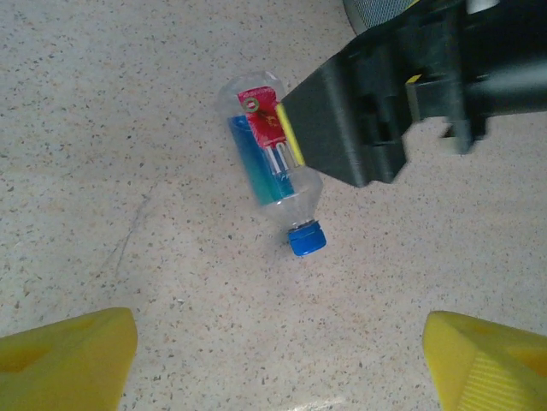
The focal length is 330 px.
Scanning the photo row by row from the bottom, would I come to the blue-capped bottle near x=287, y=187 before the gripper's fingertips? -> no
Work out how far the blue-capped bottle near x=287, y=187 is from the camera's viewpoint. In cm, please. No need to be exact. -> about 27 centimeters
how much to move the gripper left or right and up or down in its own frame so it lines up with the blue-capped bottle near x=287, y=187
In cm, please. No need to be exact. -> 1 centimeter to the right / 4 centimeters down
